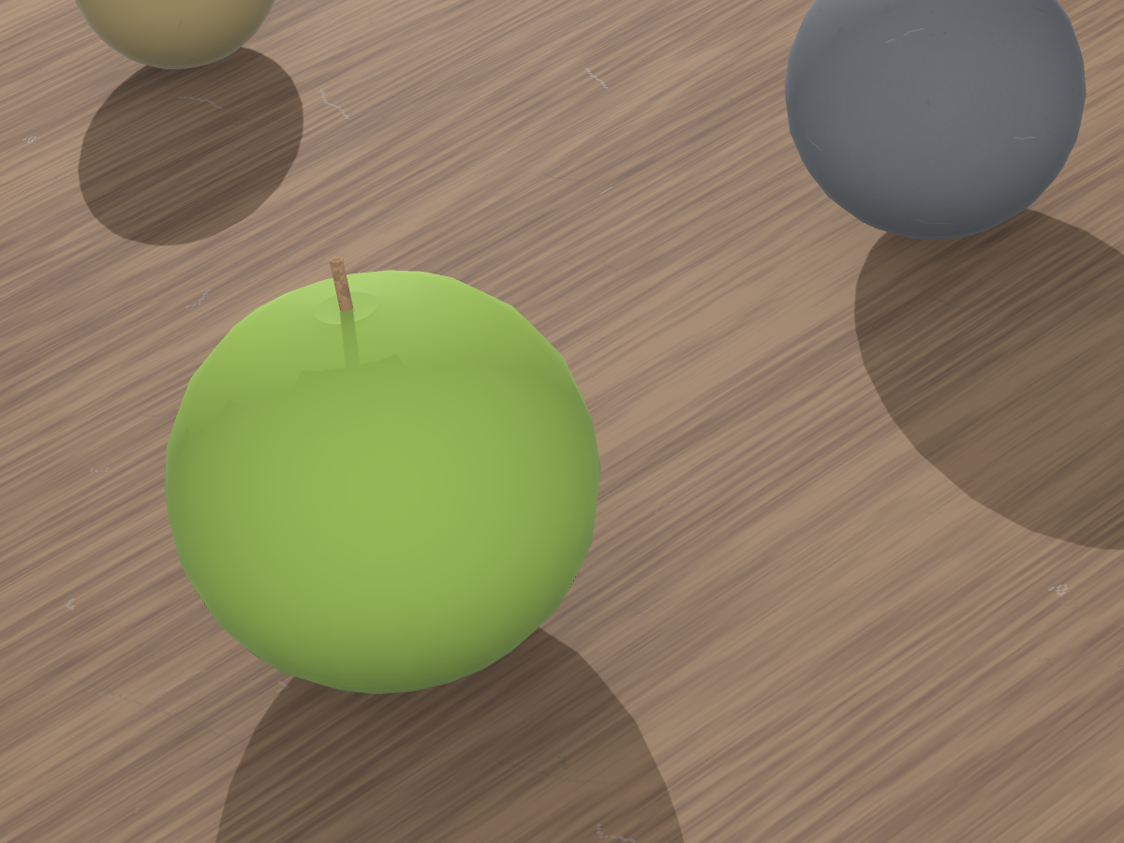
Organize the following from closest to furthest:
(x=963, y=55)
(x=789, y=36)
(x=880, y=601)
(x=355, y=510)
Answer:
(x=355, y=510) → (x=880, y=601) → (x=963, y=55) → (x=789, y=36)

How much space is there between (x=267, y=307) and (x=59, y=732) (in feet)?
0.306

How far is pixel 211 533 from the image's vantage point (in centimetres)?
61.3

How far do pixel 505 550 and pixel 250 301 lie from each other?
0.198 meters

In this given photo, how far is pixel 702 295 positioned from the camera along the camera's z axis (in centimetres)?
75.8

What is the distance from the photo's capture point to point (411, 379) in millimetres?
604

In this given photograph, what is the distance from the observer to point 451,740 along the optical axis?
0.629 meters

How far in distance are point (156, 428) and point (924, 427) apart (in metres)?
0.171

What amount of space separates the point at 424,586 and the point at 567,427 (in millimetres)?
41

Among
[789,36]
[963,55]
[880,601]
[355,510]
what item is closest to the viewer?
[355,510]

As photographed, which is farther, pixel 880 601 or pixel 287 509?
pixel 880 601

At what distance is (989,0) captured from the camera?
72.5cm

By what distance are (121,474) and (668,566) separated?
0.133 meters

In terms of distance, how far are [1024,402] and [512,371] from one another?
0.443 feet

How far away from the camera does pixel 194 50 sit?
885 millimetres

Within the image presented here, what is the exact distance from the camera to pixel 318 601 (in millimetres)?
605

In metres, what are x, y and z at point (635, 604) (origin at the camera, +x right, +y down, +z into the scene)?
(0.014, 0.036, 0.658)

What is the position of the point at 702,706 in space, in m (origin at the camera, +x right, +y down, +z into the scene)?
(0.026, 0.053, 0.626)

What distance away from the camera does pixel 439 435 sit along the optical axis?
0.601 metres

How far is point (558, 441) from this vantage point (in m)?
0.616

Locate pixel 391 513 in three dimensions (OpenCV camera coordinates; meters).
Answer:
(-0.030, 0.016, 0.598)

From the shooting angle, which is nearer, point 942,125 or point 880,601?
point 880,601

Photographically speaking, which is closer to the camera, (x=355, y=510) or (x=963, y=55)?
(x=355, y=510)
